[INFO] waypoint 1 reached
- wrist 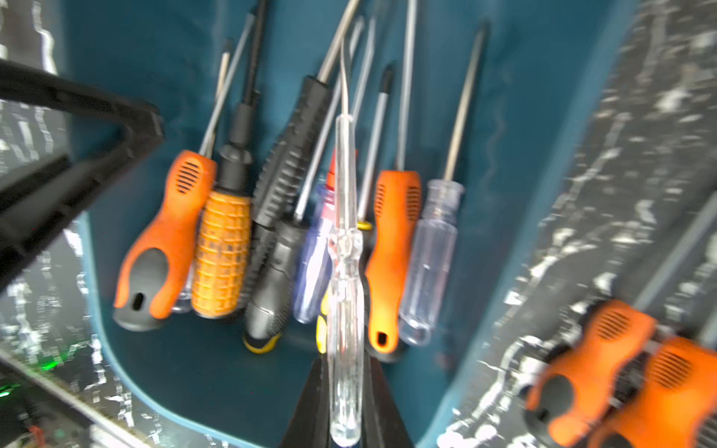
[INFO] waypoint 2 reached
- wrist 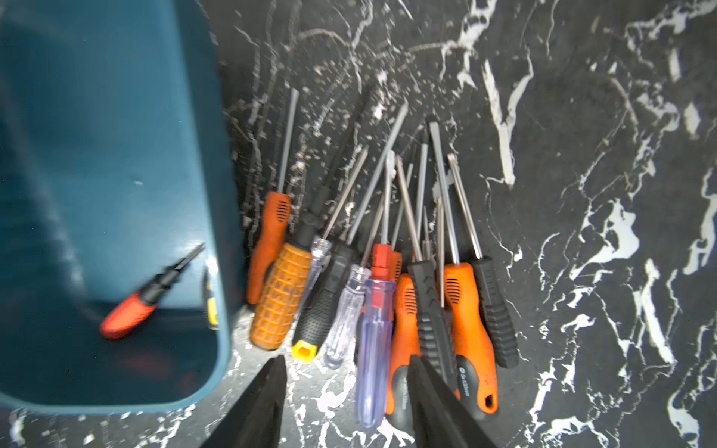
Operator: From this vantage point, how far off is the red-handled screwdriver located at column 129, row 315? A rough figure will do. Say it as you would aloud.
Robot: seven inches
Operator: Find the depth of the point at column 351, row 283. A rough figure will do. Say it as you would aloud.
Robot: eight inches
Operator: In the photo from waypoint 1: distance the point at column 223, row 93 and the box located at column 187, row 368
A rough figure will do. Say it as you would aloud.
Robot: six inches
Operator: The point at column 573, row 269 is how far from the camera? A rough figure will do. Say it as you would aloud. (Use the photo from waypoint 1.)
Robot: five inches
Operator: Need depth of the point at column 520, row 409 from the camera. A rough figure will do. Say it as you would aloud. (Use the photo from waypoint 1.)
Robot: six inches
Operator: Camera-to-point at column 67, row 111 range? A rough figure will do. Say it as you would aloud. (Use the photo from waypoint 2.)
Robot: seven inches
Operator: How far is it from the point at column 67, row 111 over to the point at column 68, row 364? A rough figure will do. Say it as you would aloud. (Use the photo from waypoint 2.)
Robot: seven inches
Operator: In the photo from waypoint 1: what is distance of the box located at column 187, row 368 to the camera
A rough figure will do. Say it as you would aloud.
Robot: five inches
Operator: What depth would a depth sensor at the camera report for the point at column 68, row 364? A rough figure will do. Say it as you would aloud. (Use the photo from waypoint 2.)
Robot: seven inches
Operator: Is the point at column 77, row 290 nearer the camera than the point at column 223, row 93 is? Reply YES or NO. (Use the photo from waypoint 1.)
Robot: NO
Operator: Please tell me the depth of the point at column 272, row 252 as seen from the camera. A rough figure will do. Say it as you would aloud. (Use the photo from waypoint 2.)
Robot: seven inches
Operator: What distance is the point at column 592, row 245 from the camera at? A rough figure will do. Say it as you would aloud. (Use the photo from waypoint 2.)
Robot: seven inches
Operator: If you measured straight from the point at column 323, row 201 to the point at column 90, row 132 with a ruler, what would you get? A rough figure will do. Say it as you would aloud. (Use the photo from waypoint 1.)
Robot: four inches
